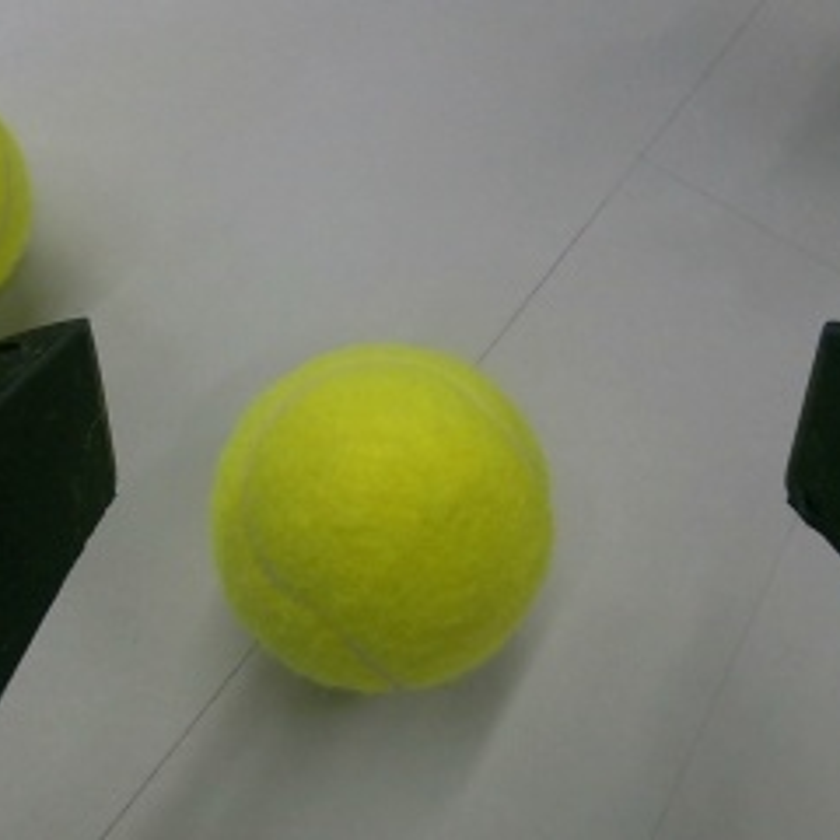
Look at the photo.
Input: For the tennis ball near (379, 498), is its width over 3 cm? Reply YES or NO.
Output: YES.
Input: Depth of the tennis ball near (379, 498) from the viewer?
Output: Close to 12.0 cm.
